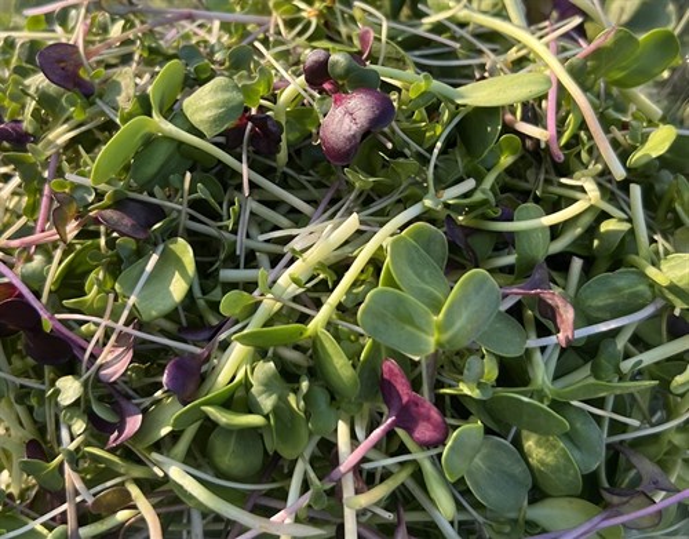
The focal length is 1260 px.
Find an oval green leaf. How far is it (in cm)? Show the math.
Pixel: (503, 90)
Edges: (455, 99), (549, 83)
Size in the image = sqrt((549 - 455)^2 + (99 - 83)^2) = 95 px
Actual size: about 1.8 cm
Distance from the camera = focal length * actual size / size in the image = 1260 * 1.8 / 95 = 23.9 cm
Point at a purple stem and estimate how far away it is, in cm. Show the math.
Pixel: (553, 112)
Edges: (551, 40), (556, 161)
Size in the image = sqrt((556 - 551)^2 + (161 - 40)^2) = 121 px
Actual size: about 2.4 cm
Distance from the camera = focal length * actual size / size in the image = 1260 * 2.4 / 121 = 25.0 cm
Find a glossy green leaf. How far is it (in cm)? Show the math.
Pixel: (598, 389)
Edges: (550, 393), (656, 383)
Size in the image = sqrt((656 - 550)^2 + (393 - 383)^2) = 106 px
Actual size: about 2.0 cm
Distance from the camera = focal length * actual size / size in the image = 1260 * 2.0 / 106 = 23.8 cm
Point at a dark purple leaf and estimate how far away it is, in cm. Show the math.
Pixel: (411, 407)
Edges: (382, 364), (438, 443)
Size in the image = sqrt((438 - 382)^2 + (443 - 364)^2) = 97 px
Actual size: about 1.7 cm
Distance from the camera = focal length * actual size / size in the image = 1260 * 1.7 / 97 = 22.1 cm
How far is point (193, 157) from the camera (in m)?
0.246
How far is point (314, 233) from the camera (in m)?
0.241
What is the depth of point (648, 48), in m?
0.249
